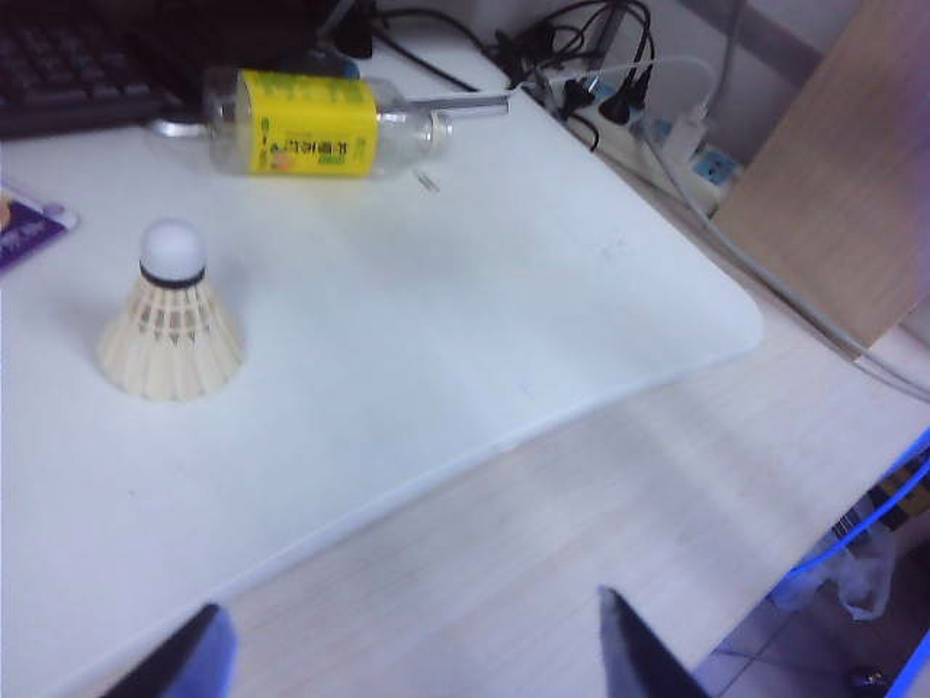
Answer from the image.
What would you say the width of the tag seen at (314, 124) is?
roughly 8.1 cm
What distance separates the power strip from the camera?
roughly 72.3 cm
